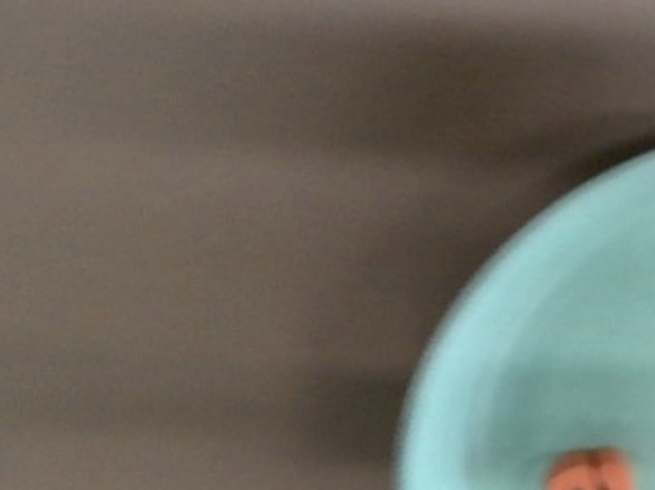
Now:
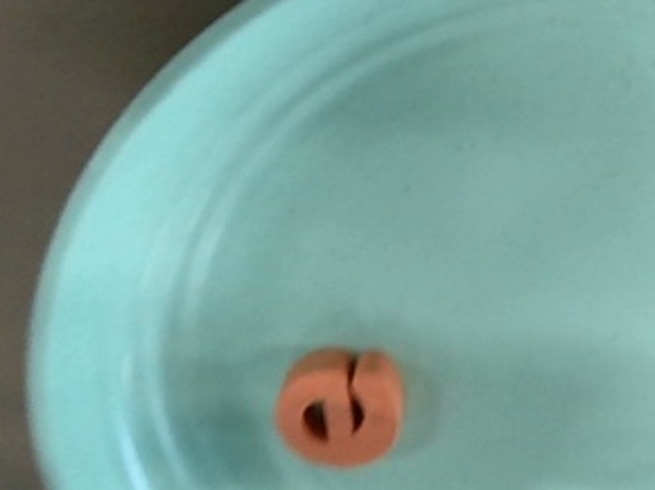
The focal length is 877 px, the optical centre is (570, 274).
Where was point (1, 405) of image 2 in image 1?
out of view
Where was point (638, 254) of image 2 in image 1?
out of view
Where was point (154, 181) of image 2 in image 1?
[461, 356]
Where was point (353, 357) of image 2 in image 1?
[593, 454]
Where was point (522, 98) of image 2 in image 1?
out of view
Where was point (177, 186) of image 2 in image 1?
[472, 356]
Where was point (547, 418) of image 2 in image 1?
out of view
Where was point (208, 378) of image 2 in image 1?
[498, 484]
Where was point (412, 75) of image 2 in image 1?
[609, 256]
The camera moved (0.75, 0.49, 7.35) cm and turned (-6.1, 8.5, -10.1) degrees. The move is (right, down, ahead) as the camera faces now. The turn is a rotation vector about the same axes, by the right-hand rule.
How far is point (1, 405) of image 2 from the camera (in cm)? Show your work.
Match in image 1: out of view, so can't triangulate
Depth by eye ≈ 18.1 cm
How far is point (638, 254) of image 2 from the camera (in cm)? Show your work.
Match in image 1: out of view, so can't triangulate
Depth by eye ≈ 17.8 cm
